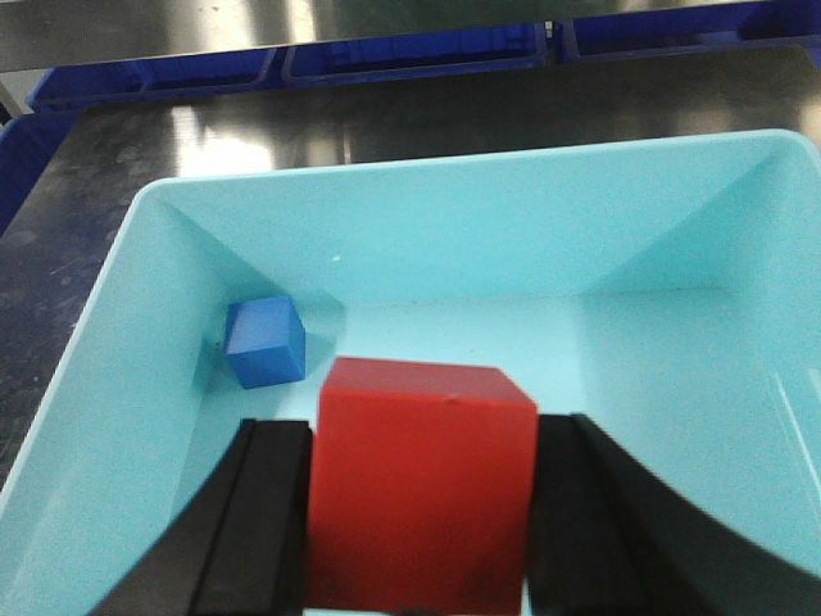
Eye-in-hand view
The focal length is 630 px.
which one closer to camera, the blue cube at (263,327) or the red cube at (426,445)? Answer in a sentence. The blue cube at (263,327) and the red cube at (426,445) differ in depth, and the closer of them is the red cube.
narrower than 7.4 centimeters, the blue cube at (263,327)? Yes.
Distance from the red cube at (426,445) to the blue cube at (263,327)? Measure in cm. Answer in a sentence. The distance separating the blue cube at (263,327) and the red cube at (426,445) is roughly 24.7 centimeters.
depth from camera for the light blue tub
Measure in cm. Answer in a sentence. In this image, the depth of the light blue tub is roughly 35.2 centimeters.
